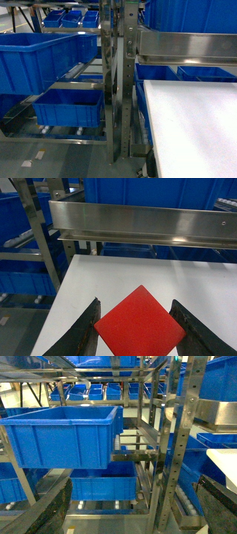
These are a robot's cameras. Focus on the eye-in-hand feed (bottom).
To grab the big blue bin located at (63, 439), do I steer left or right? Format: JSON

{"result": "left"}

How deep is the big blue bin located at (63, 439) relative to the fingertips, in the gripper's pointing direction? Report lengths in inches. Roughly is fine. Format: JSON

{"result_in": 13}

